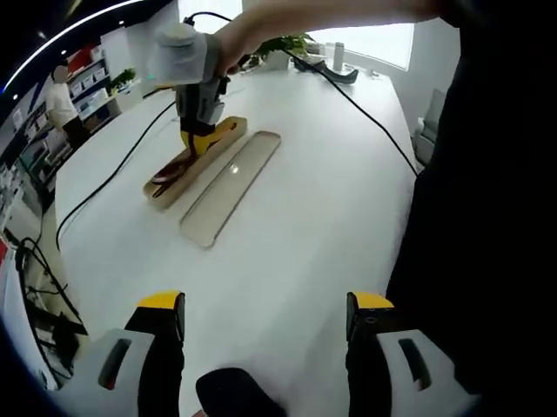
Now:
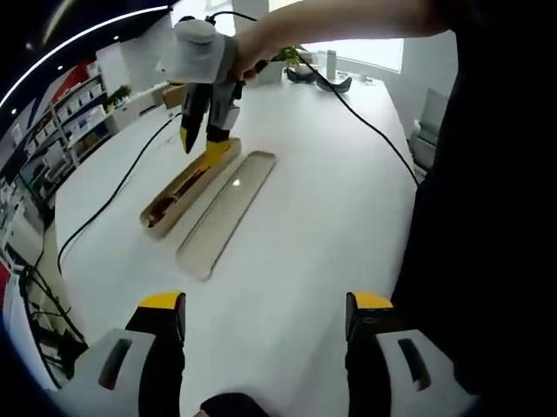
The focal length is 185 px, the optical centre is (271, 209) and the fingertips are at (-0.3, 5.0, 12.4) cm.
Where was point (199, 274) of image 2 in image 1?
[202, 244]
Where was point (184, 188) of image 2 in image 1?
[186, 164]
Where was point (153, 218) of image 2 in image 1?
[157, 190]
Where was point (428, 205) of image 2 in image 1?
[425, 198]
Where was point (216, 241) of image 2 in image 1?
[219, 212]
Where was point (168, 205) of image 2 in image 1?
[172, 178]
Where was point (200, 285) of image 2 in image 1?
[203, 253]
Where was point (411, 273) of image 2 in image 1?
[407, 266]
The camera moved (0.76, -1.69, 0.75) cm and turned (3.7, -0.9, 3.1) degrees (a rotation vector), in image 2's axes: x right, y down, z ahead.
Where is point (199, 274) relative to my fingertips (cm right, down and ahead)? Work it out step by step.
In image 1: (202, 244)
Lens distortion: too large to triangulate
Depth ≈ 19.6 cm
Right of the camera ≈ -8.4 cm
Down from the camera ≈ 7.7 cm
Offset = (right, down, depth) − fingertips = (-8.4, 7.7, 19.6) − (-0.3, 5.0, 12.4) = (-8.1, 2.7, 7.2) cm
Between the fingers? no
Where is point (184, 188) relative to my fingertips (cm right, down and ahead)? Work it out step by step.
In image 1: (186, 164)
Lens distortion: small
Without the rotation = (186, 164) rotated by (-3.7, 0.9, -3.1) degrees = (189, 181)
Parallax in y = 181 − 188 = -7 px, too small to triangulate
Depth ≈ 28.3 cm
Right of the camera ≈ -14.5 cm
Down from the camera ≈ -3.5 cm
Offset = (right, down, depth) − fingertips = (-14.5, -3.5, 28.3) − (-0.3, 5.0, 12.4) = (-14.2, -8.5, 15.9) cm
Between the fingers? no
